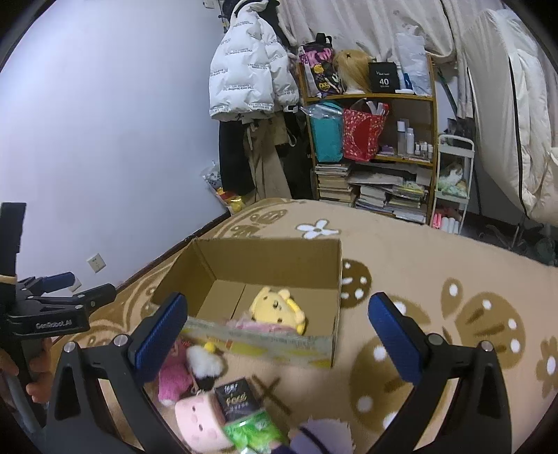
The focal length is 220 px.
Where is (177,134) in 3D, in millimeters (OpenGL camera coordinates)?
(-598, 575, -1089)

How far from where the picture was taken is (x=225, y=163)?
115.4 cm

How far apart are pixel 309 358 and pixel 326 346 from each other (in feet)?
0.15

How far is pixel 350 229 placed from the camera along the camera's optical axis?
48.5 cm

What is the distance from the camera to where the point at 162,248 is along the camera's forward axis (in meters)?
1.20

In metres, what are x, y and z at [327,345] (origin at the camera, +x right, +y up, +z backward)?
(0.048, -0.111, -0.185)

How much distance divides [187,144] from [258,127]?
0.46 meters

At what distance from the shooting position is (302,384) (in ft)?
0.74

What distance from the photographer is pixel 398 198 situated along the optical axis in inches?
40.78

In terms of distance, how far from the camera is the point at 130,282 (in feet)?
3.41

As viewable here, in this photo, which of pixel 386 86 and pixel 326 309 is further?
pixel 386 86

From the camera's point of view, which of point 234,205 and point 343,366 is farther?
point 234,205

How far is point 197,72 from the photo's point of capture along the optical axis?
1030mm

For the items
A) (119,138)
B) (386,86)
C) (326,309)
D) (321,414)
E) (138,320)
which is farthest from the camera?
(119,138)

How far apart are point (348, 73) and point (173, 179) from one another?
1139 mm

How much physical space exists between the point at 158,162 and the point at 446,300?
1348 mm

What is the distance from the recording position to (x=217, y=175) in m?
1.23
